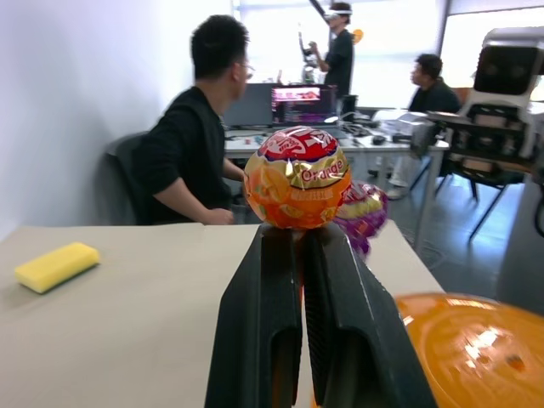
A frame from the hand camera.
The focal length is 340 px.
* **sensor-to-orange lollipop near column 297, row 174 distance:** 0.079 m
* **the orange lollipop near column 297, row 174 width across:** 0.026 m
